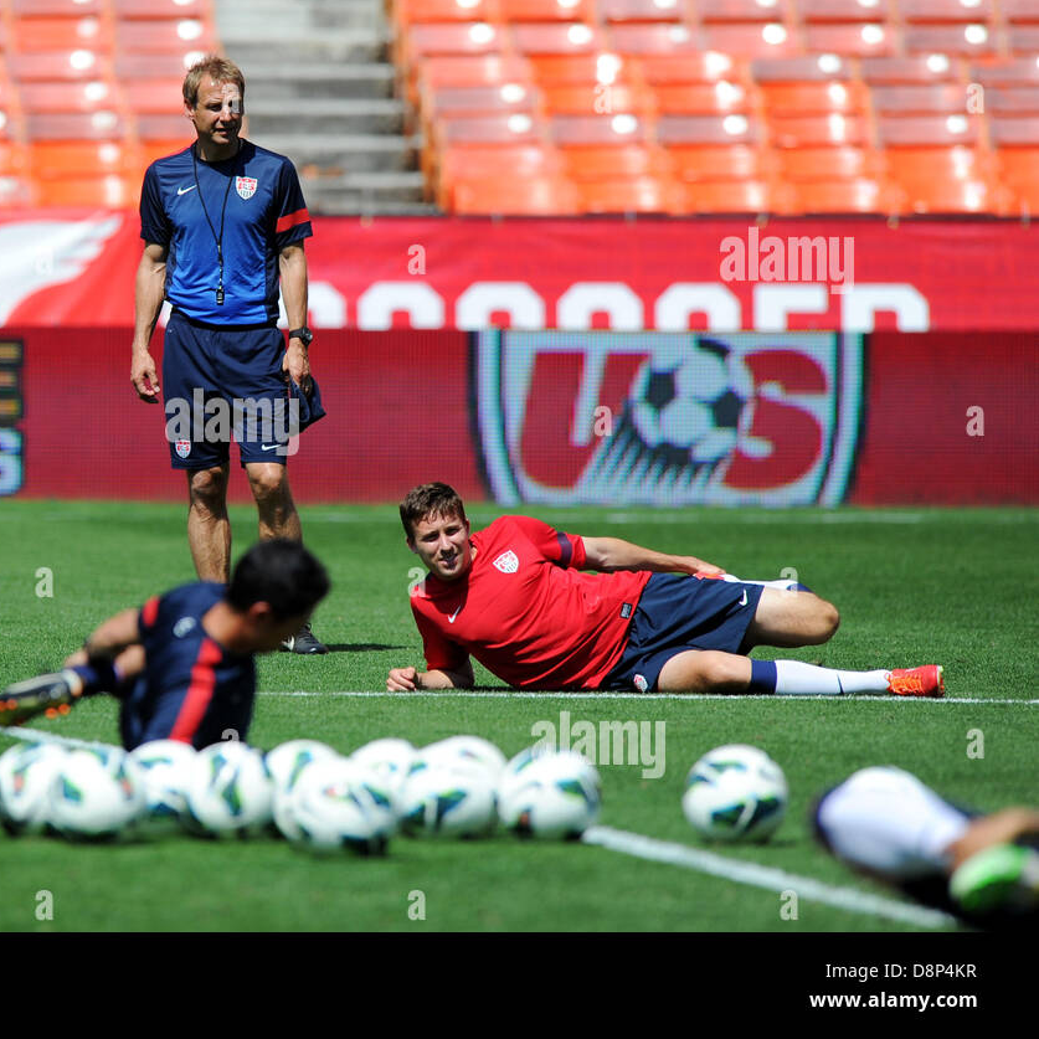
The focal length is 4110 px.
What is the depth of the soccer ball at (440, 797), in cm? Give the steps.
Edges: (397, 791), (496, 791)
Physical size ≈ 24.2 cm
Apparent size = 496 - 397 = 99 px
Depth = focal length · physical size / apparent size = 4110 · 24.2 / 99 = 1004.7 cm
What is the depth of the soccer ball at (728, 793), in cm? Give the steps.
Edges: (682, 796), (788, 796)
Physical size ≈ 26.1 cm
Apparent size = 788 - 682 = 106 px
Depth = focal length · physical size / apparent size = 4110 · 26.1 / 106 = 1012.0 cm
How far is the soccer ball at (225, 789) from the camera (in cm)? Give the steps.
Edges: (228, 741), (228, 838)
Physical size ≈ 23.5 cm
Apparent size = 838 - 741 = 97 px
Depth = focal length · physical size / apparent size = 4110 · 23.5 / 97 = 995.7 cm
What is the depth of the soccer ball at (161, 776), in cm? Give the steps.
Edges: (161, 740), (161, 822)
Physical size ≈ 19.9 cm
Apparent size = 822 - 740 = 82 px
Depth = focal length · physical size / apparent size = 4110 · 19.9 / 82 = 997.4 cm
